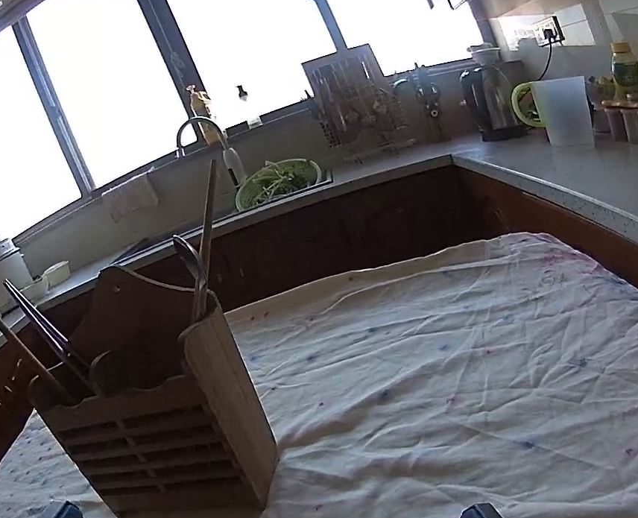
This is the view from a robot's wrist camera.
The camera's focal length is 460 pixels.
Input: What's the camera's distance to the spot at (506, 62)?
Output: 167.9 centimetres.
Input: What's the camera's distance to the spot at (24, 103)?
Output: 187.9 centimetres.
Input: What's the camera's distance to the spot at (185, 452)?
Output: 27.6 centimetres.
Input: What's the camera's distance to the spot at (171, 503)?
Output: 29.4 centimetres.
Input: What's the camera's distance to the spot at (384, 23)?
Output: 180.1 centimetres.
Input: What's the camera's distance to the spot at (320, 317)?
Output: 55.0 centimetres.
